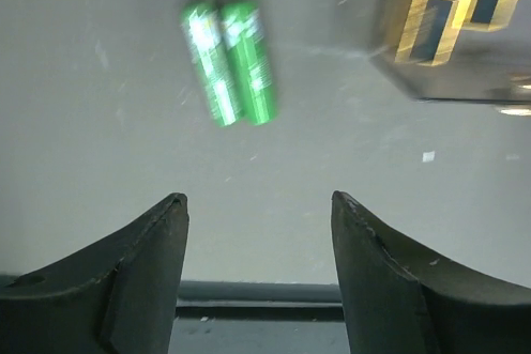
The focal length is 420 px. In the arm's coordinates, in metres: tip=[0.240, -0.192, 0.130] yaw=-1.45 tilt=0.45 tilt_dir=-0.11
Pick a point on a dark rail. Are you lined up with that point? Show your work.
Dark rail: at (260, 296)
Spot straight below the gripper: (239, 107)
Error right in the image ≈ 0.014 m
Error up in the image ≈ -0.169 m
Image right, in the arm's axes = (cos(yaw), sin(yaw)) = (cos(-1.45), sin(-1.45)) = (0.121, -0.993)
Image up, in the arm's axes = (-sin(yaw), cos(yaw)) = (0.993, 0.121)
Move = error right * image right + error up * image up = 0.014 * (0.121, -0.993) + (-0.169) * (0.993, 0.121) = (-0.166, -0.034) m
Target = tip + move = (0.240, -0.192) + (-0.166, -0.034) = (0.074, -0.226) m
Length of the move = sqrt((-0.166)^2 + (-0.034)^2) = 0.169 m
Lined up (within 0.02 m)? 0.169 >= 0.02, so no
